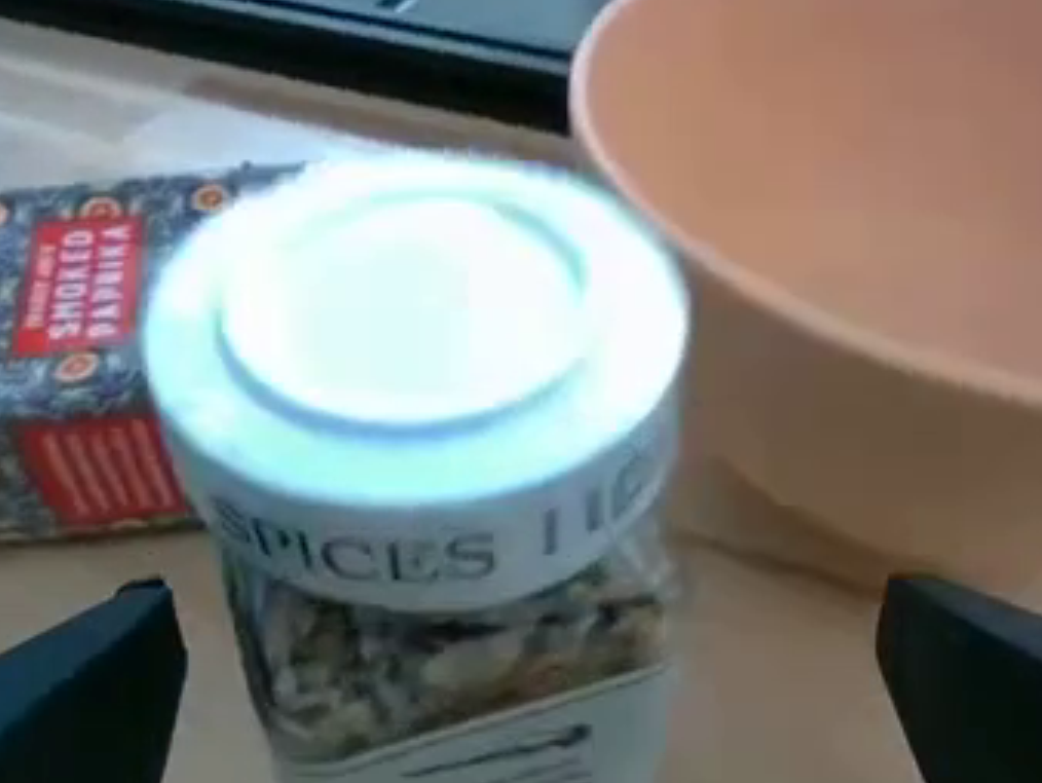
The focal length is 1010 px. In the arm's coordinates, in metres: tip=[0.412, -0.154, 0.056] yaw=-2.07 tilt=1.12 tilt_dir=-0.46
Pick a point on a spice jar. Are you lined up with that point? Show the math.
Spice jar: at (423, 565)
Spot straight below the gripper: (557, 634)
Error right in the image ~ -0.010 m
Error up in the image ~ -0.017 m, after correcting for the viewing angle (in raw pixels, the point is above the landing spot)
Image right, in the arm's axes = (cos(yaw), sin(yaw)) = (cos(-2.07), sin(-2.07)) = (-0.479, -0.878)
Image up, in the arm's axes = (-sin(yaw), cos(yaw)) = (0.878, -0.479)
Move = error right * image right + error up * image up = -0.010 * (-0.479, -0.878) + (-0.017) * (0.878, -0.479) = (-0.010, 0.017) m
Target = tip + move = (0.412, -0.154) + (-0.010, 0.017) = (0.402, -0.137) m
Length of the move = sqrt((-0.010)**2 + 0.017**2) = 0.01972 m
Lined up (within 0.02 m)? 0.01972 < 0.02, so yes
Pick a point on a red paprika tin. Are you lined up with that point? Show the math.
Red paprika tin: at (41, 349)
Spot straight below the gripper: (557, 634)
Error right in the image ~ -0.086 m
Error up in the image ~ 0.075 m
Image right, in the arm's axes = (cos(yaw), sin(yaw)) = (cos(-2.07), sin(-2.07)) = (-0.479, -0.878)
Image up, in the arm's axes = (-sin(yaw), cos(yaw)) = (0.878, -0.479)
Move = error right * image right + error up * image up = -0.086 * (-0.479, -0.878) + 0.075 * (0.878, -0.479) = (0.107, 0.040) m
Target = tip + move = (0.412, -0.154) + (0.107, 0.040) = (0.519, -0.114) m
Length of the move = sqrt(0.107**2 + 0.040**2) = 0.114 m
Lined up (within 0.02 m)? 0.114 >= 0.02, so no
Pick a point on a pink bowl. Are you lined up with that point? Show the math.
Pink bowl: at (1025, 195)
Spot straight below the gripper: (557, 634)
Error right in the image ~ 0.109 m
Error up in the image ~ 0.128 m
Image right, in the arm's axes = (cos(yaw), sin(yaw)) = (cos(-2.07), sin(-2.07)) = (-0.479, -0.878)
Image up, in the arm's axes = (-sin(yaw), cos(yaw)) = (0.878, -0.479)
Move = error right * image right + error up * image up = 0.109 * (-0.479, -0.878) + 0.128 * (0.878, -0.479) = (0.060, -0.157) m
Target = tip + move = (0.412, -0.154) + (0.060, -0.157) = (0.472, -0.311) m
Length of the move = sqrt(0.060**2 + (-0.157)**2) = 0.168 m
Lined up (within 0.02 m)? 0.168 >= 0.02, so no
